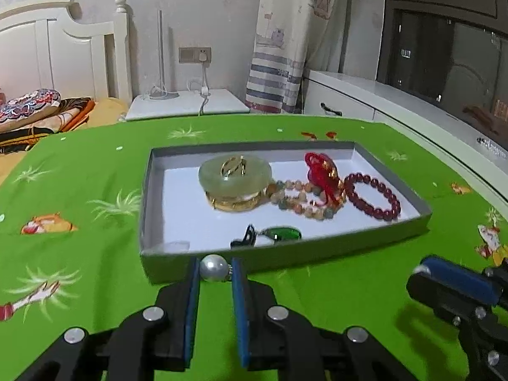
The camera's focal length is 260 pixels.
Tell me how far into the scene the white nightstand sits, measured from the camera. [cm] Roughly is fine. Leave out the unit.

112

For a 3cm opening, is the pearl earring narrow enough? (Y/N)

Y.

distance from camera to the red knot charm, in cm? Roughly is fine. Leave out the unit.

26

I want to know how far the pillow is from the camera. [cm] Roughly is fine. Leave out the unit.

78

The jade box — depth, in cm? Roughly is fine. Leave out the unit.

24

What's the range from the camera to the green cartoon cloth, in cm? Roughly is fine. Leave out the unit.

24

